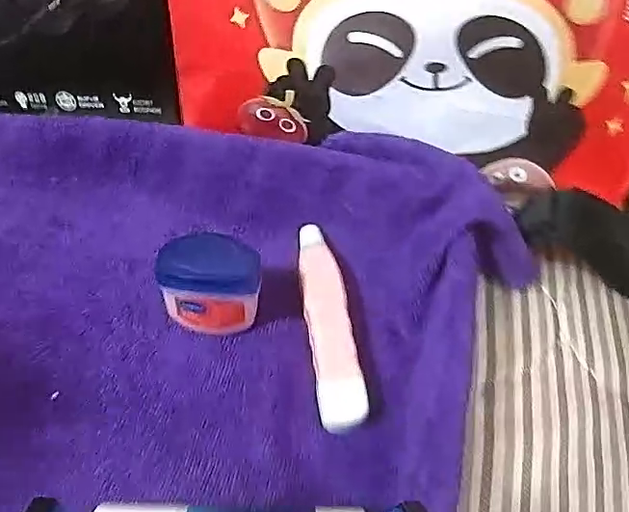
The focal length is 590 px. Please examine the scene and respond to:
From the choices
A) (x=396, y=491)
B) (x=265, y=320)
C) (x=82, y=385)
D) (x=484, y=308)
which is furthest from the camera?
(x=484, y=308)

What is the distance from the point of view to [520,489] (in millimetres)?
190

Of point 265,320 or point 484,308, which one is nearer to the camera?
point 265,320

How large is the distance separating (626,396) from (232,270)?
0.170 meters

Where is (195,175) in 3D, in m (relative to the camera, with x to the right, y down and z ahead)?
(-0.050, -0.035, 0.249)

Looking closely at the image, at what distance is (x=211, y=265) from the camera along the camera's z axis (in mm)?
199

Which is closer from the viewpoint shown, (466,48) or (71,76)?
(466,48)

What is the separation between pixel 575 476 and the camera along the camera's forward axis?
195 mm

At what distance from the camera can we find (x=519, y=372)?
0.734 ft

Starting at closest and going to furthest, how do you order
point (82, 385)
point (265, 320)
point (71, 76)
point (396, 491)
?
point (396, 491) → point (82, 385) → point (265, 320) → point (71, 76)

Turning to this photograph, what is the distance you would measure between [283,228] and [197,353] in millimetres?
67

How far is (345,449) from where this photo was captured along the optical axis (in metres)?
0.189

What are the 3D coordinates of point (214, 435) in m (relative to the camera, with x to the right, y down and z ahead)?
(-0.033, 0.060, 0.189)

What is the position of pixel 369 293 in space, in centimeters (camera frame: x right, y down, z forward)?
(2.1, 1.4, 23.1)

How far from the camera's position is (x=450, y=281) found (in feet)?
0.679

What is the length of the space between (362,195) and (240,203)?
5.2cm

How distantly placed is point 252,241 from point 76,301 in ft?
0.252

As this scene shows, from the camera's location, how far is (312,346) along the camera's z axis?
20.8 centimetres

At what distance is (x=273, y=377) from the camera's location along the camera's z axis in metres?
0.206

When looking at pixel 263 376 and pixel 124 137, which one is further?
pixel 124 137

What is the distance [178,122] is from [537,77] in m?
0.179

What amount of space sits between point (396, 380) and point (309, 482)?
0.162 feet

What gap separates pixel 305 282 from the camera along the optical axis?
22.3 cm
